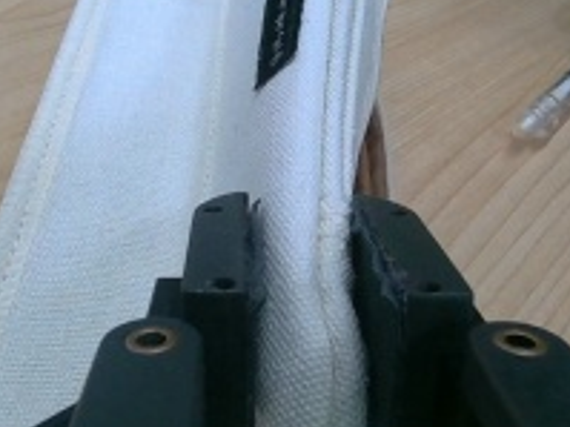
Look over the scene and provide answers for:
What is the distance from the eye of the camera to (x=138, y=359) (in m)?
0.07

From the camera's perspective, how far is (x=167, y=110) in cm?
21.1

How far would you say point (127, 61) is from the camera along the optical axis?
0.22 m

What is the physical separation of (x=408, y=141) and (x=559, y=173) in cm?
6.7

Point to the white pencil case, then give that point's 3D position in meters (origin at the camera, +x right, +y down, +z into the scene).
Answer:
(170, 202), at (-0.035, -0.003, 0.189)

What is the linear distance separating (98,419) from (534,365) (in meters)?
0.05

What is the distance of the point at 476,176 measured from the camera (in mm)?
249

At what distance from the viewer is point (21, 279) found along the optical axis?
0.17 m

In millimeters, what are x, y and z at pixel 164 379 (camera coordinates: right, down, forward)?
(-13, 18, 67)

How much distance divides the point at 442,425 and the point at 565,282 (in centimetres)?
16.3

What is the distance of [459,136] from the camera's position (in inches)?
10.29

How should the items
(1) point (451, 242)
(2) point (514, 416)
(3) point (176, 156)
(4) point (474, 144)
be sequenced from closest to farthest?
1. (2) point (514, 416)
2. (3) point (176, 156)
3. (1) point (451, 242)
4. (4) point (474, 144)

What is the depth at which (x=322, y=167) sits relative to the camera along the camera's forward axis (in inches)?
4.61

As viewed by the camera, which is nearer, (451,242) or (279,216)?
(279,216)

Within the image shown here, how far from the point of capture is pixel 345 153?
0.399 ft

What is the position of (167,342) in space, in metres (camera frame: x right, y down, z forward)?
(-0.014, 0.016, 0.074)

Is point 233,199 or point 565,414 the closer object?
point 565,414

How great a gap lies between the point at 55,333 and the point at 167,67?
10.5 centimetres
